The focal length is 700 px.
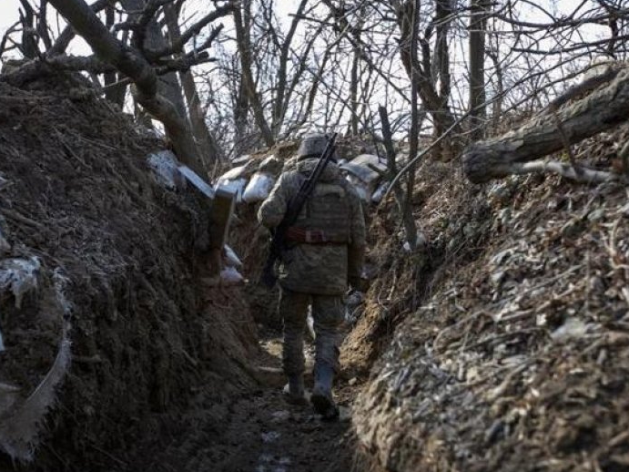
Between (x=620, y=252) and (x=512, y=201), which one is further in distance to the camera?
(x=512, y=201)

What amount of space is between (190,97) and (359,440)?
438 inches

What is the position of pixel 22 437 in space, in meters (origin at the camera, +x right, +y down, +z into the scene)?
(-1.20, 0.83, 2.86)

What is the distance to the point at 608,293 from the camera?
8.91 ft

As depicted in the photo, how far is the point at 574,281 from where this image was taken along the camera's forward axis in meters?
2.92

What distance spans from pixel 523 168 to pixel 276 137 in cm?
886

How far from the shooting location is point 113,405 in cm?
379

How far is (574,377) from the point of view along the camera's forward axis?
2.38 m

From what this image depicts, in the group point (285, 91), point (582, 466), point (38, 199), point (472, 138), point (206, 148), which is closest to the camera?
point (582, 466)

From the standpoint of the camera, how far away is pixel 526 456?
2.21 meters

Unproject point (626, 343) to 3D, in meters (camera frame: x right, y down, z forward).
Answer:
(1.05, 0.36, 2.41)

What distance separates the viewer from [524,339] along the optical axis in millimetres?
2803

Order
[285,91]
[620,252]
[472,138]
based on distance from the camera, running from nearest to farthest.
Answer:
[620,252]
[472,138]
[285,91]

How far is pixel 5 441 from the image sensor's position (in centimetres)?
276

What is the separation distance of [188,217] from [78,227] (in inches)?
65.5

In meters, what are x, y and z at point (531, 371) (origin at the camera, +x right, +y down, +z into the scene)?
(0.78, 0.49, 2.56)

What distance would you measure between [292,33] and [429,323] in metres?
10.4

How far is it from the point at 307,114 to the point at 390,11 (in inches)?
204

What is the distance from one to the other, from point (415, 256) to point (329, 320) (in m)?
0.89

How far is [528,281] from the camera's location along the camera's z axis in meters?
3.22

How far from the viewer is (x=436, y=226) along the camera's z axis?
6.06 meters

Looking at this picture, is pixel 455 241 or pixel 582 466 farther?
pixel 455 241
